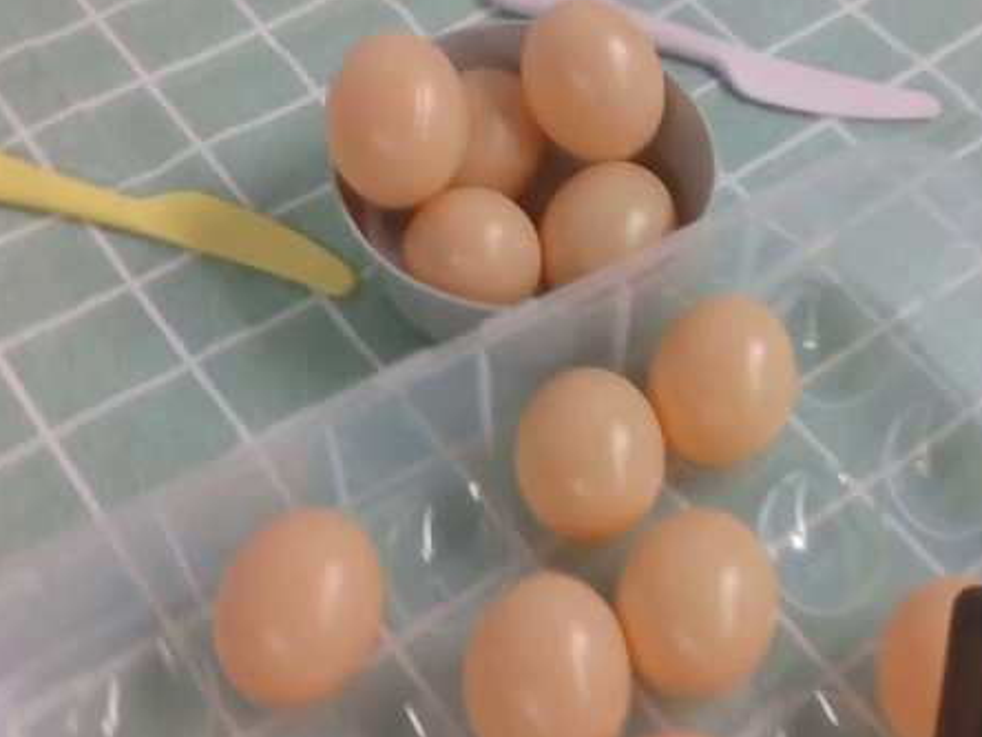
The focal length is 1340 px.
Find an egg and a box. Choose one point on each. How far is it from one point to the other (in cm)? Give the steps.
Egg: pixel (921, 667), depth ≈ 33.8 cm
Box: pixel (49, 636), depth ≈ 35.0 cm
Difference across the image ≈ 22.2 cm
Depth difference = 35.0 - 33.8 = 1.2 cm
Distance = sqrt(difference across the image^2 + depth difference^2) = sqrt(22.2^2 + 1.2^2) = 22.2 cm
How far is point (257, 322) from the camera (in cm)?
43.4
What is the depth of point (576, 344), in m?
0.39
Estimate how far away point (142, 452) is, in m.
0.41
